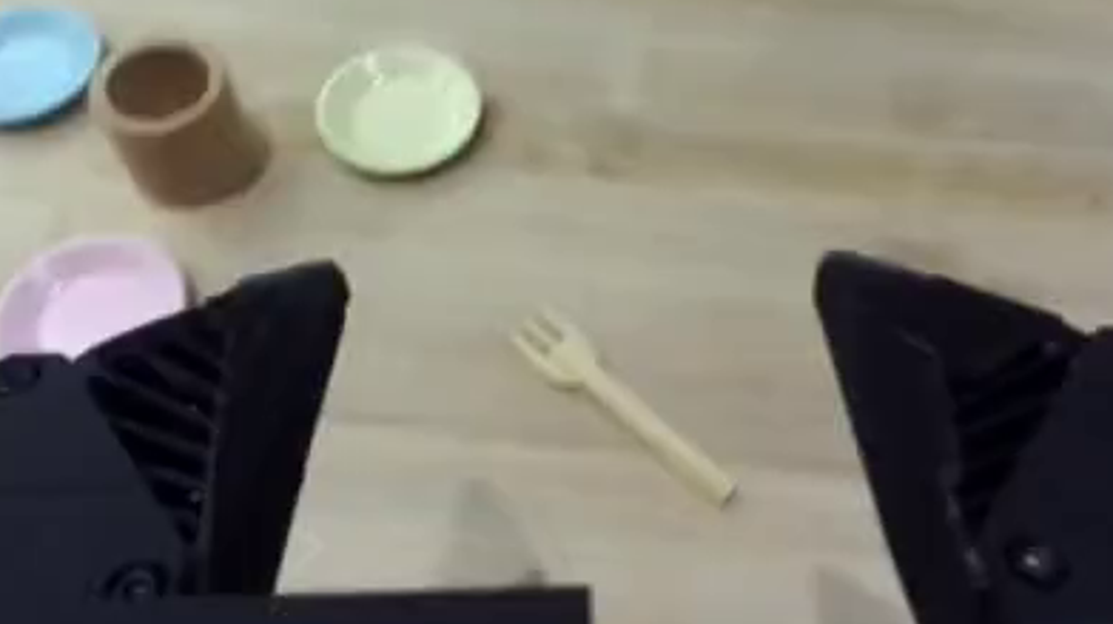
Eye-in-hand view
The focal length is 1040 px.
Q: Determine whether the pale yellow plate at (399, 106) is narrower than 19 cm.
1: No 2: Yes
A: 2: Yes
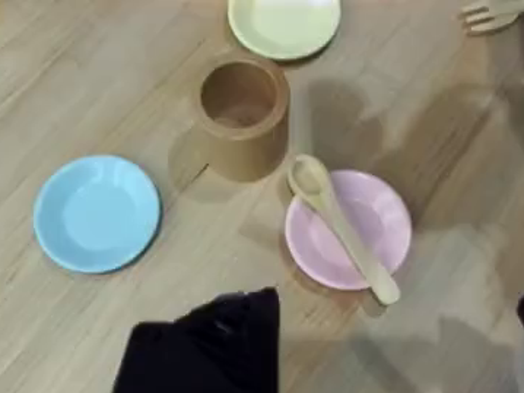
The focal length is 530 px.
Q: Determine whether the brown wooden container at (244, 92) is narrower than 2.8 cm.
1: No 2: Yes
A: 1: No
